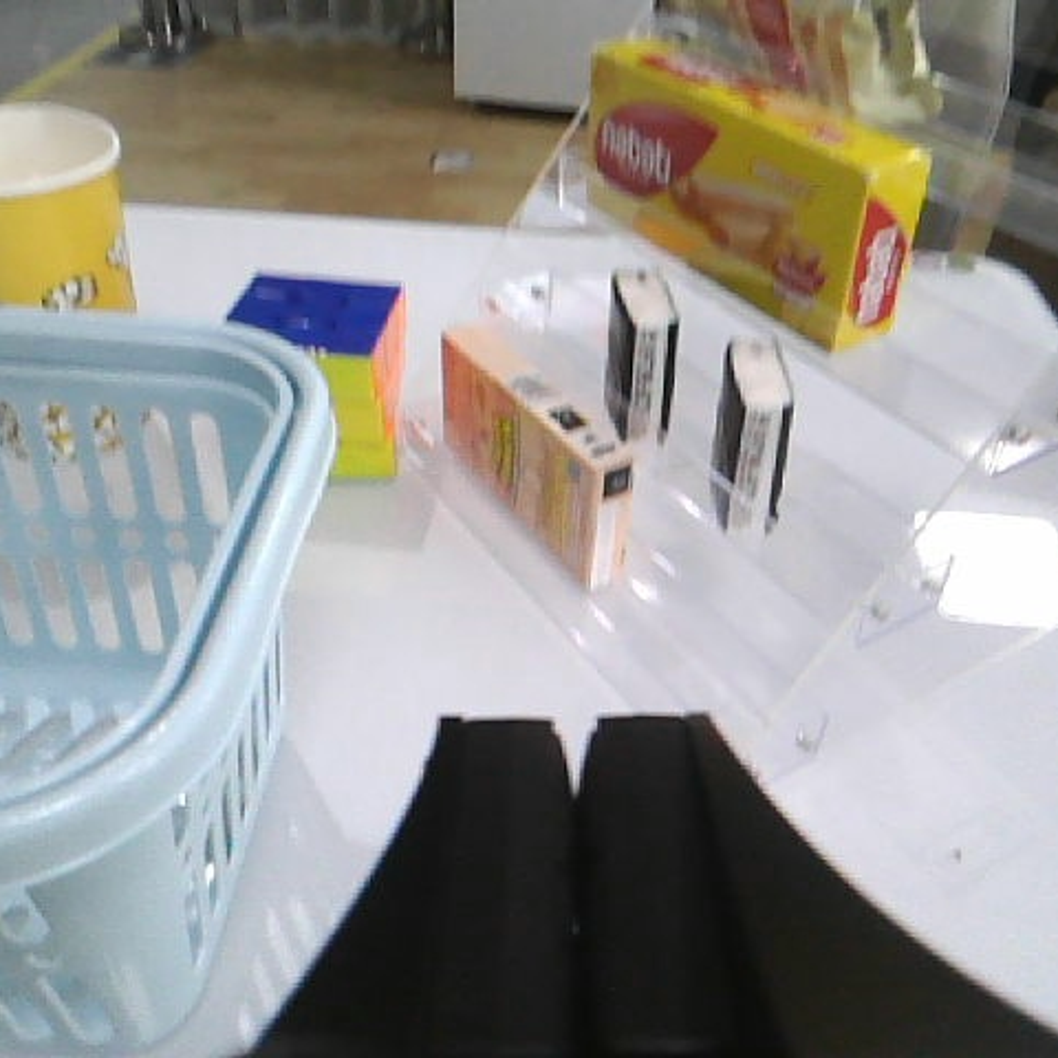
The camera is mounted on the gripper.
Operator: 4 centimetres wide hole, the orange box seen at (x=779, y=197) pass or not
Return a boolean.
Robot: false
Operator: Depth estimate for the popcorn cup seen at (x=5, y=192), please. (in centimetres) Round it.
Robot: 52 centimetres
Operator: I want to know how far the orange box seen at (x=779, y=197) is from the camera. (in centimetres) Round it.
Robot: 48 centimetres
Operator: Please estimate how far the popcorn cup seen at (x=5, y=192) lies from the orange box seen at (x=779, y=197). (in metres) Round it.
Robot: 0.36 metres
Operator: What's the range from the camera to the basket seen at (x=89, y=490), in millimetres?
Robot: 431 millimetres
